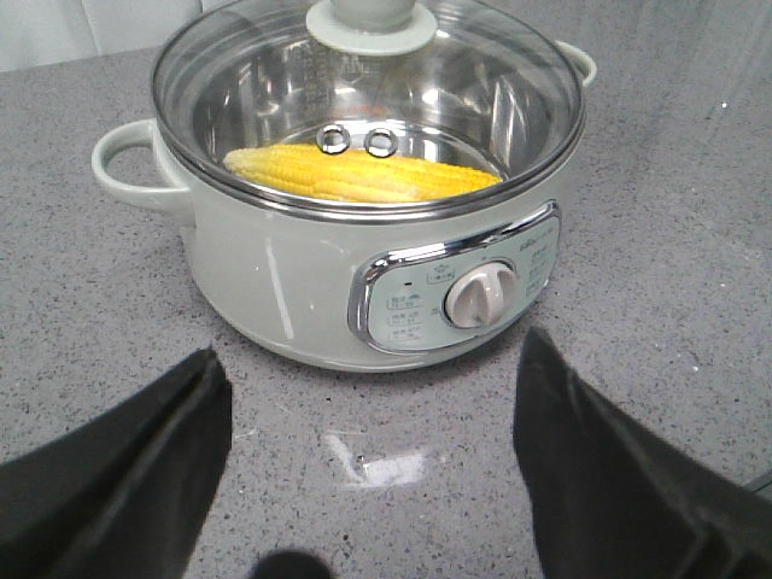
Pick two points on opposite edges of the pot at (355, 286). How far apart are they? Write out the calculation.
Physical span ≈ 23.7 cm
Opposite edges: (122, 126), (560, 217)
Span in the image = √((560 − 122)² + (217 − 126)²) = 447 px
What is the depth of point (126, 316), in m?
0.386
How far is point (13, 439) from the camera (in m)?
0.324
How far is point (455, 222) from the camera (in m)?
0.264
